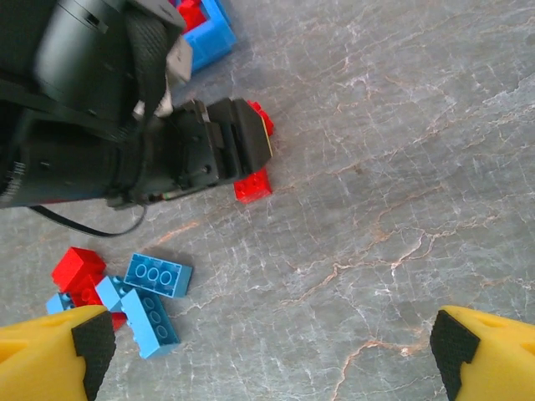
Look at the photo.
To line up with the gripper, the light blue lego at [149, 273] must be moved to the right in this image.
The position of the light blue lego at [149, 273], relative to the light blue brick at [112, 288] in the camera's left/right, up/down and forward/back directions, is 3.6 cm to the right, 1.5 cm up and 0.3 cm forward.
